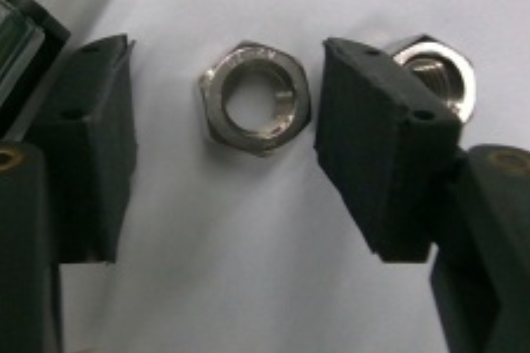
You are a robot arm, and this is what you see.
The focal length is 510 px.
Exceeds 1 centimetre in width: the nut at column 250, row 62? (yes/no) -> yes
